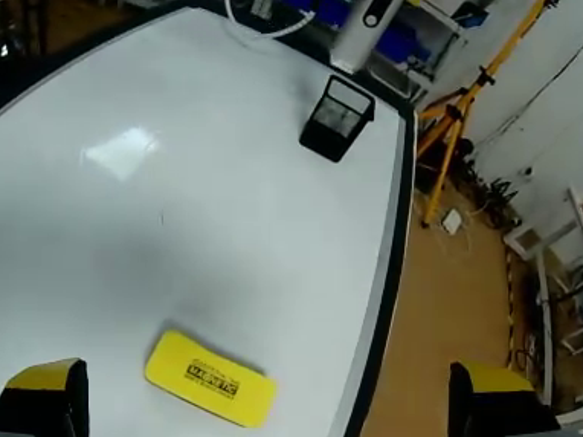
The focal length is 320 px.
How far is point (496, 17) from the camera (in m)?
1.394
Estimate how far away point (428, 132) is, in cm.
180.6
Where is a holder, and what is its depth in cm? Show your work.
Location: (333, 121)
Opposite edges: (315, 108), (360, 131)
Apparent size = √((360 − 315)² + (131 − 108)²) = 51 px
Real size ≈ 7.2 cm
Distance from the camera = focal length × real size ÷ apparent size = 320 × 7.2 ÷ 51 = 45.2 cm
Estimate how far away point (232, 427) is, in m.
0.250
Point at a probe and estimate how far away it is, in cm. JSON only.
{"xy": [367, 6], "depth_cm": 30.7}
